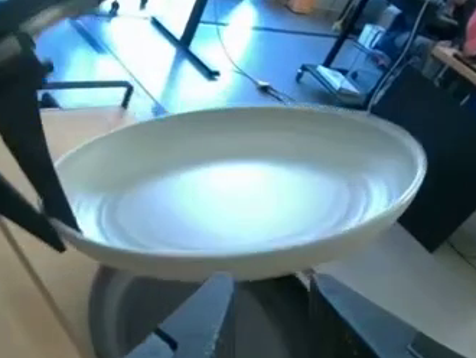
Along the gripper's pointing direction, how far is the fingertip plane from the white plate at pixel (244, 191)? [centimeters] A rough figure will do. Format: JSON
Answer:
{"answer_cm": 16}
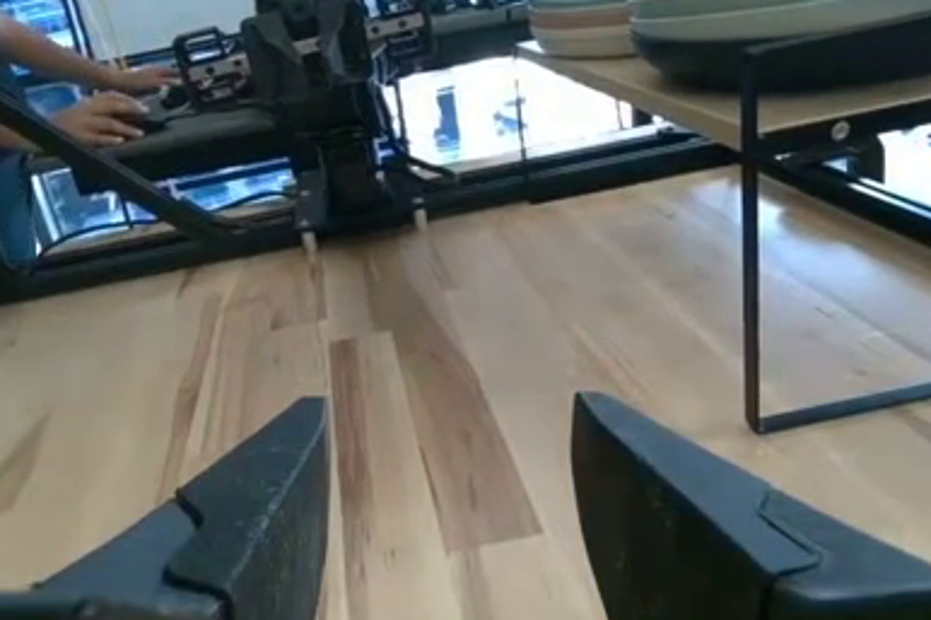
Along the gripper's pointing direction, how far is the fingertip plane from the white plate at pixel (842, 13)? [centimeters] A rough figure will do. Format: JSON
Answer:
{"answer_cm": 25}
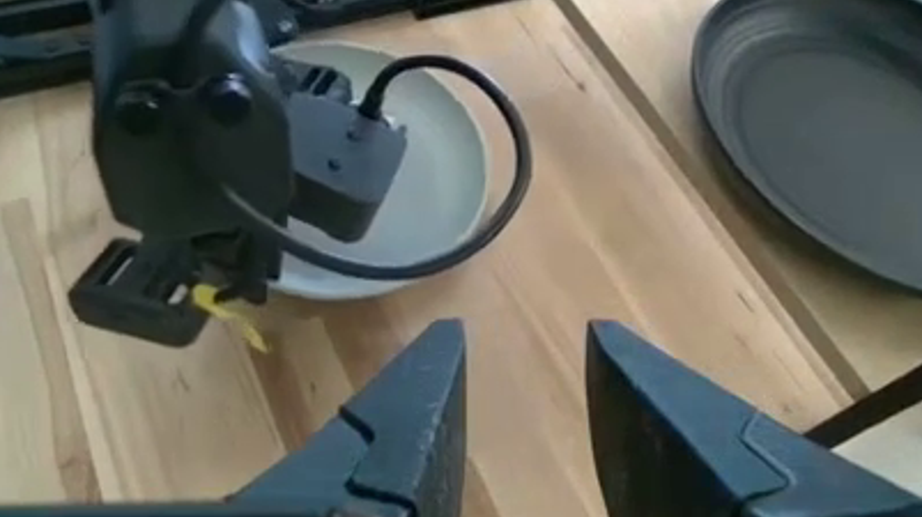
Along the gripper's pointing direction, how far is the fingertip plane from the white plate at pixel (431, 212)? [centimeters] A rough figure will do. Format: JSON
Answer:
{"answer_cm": 36}
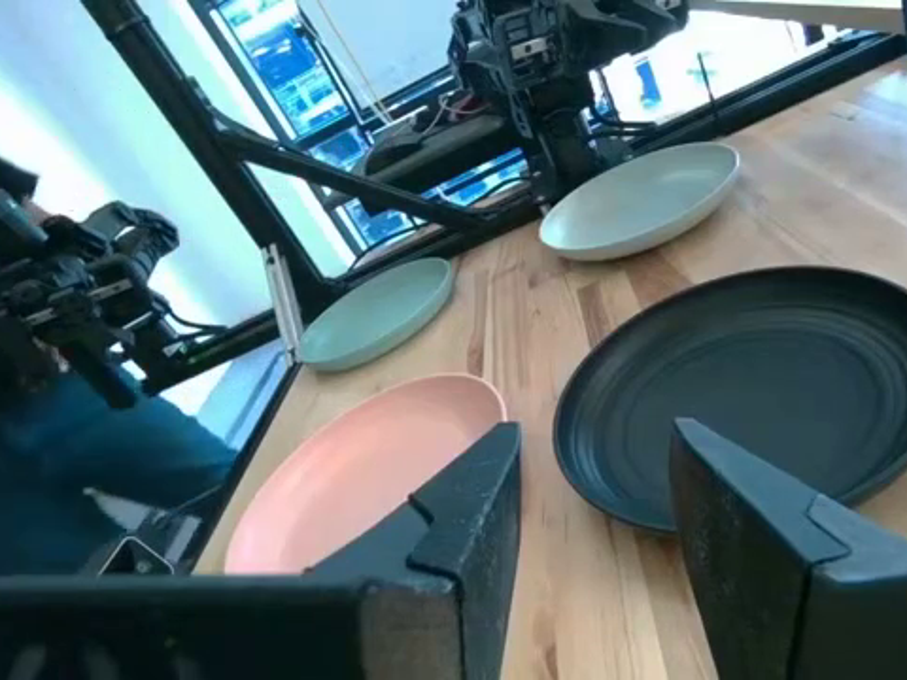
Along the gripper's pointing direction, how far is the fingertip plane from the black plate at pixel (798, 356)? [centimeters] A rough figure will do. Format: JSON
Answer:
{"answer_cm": 22}
